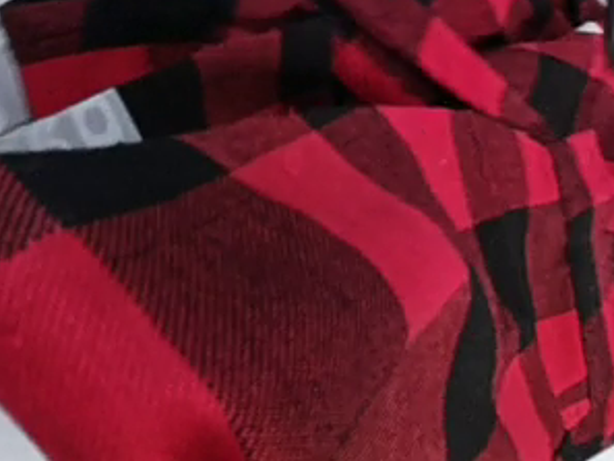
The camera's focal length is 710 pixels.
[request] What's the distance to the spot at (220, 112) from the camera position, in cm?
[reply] Close to 18.9 centimetres.
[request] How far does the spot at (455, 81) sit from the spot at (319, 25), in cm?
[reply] That's roughly 5.5 centimetres.
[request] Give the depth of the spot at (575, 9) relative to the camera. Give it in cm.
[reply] It's about 41.4 centimetres away.
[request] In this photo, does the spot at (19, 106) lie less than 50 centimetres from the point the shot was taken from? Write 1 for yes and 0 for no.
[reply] 1
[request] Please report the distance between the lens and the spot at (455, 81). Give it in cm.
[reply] Roughly 24.0 centimetres.
